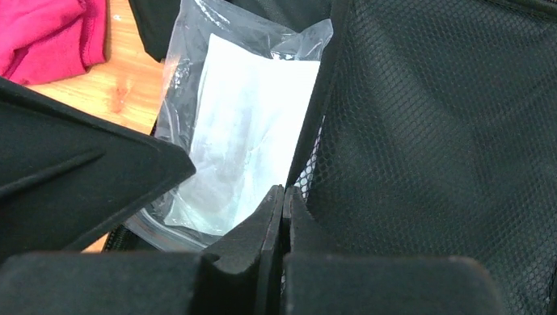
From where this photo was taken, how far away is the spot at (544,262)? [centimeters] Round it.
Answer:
Around 16 cm.
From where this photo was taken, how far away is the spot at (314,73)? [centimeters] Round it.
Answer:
Around 16 cm.
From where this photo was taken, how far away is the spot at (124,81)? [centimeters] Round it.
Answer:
Around 33 cm.
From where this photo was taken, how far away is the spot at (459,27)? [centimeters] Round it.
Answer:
Around 18 cm.
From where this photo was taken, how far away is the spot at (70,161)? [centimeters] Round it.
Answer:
Around 11 cm.
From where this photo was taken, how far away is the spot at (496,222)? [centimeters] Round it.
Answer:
Around 17 cm.
